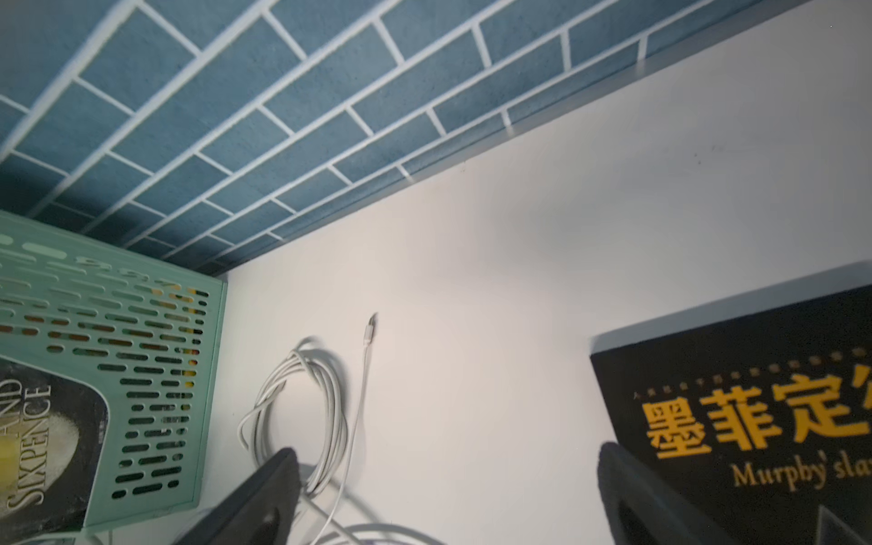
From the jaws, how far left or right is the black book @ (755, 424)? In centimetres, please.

About 16.9 cm to the right.

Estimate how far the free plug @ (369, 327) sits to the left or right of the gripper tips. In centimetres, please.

From here, 7.0 cm to the left.

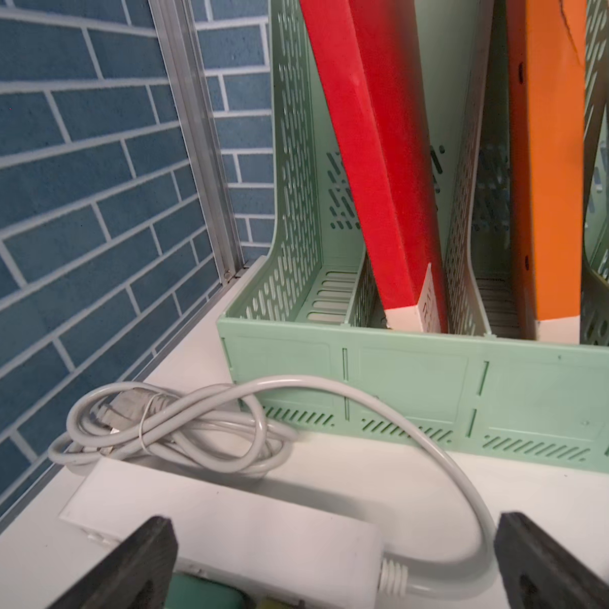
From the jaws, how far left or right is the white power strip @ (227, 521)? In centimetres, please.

About 5.0 cm to the left.

